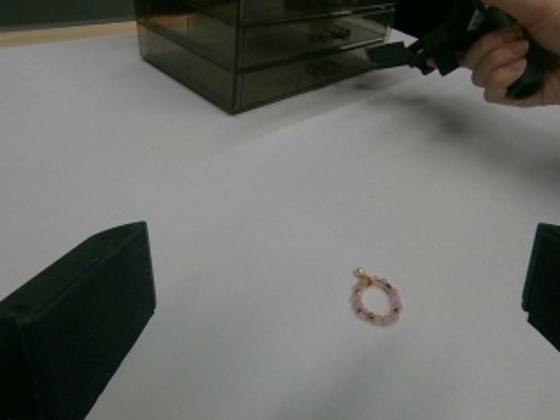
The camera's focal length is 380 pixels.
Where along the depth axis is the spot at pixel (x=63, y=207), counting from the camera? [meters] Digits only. 0.216
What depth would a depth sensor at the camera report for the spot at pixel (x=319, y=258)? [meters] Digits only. 0.213
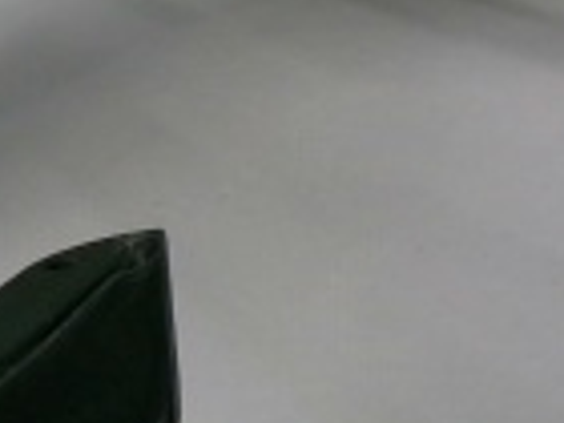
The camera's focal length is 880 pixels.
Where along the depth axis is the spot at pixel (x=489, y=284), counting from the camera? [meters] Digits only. 0.192
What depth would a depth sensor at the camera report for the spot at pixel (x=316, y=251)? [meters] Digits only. 0.226
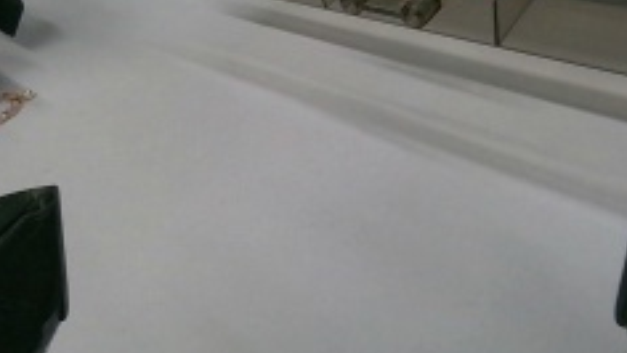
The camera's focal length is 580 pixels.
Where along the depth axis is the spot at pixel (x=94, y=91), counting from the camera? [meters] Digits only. 0.282
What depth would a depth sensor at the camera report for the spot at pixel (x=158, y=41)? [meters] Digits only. 0.300
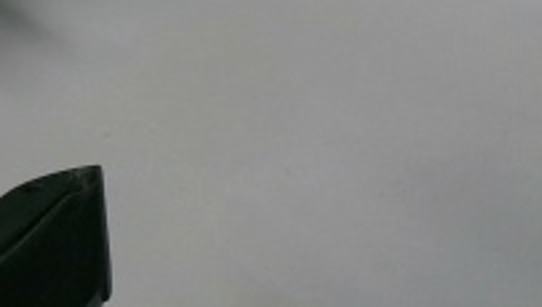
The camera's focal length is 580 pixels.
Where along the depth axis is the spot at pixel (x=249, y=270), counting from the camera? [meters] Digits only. 0.182
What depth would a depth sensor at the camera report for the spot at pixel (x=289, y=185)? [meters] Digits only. 0.199
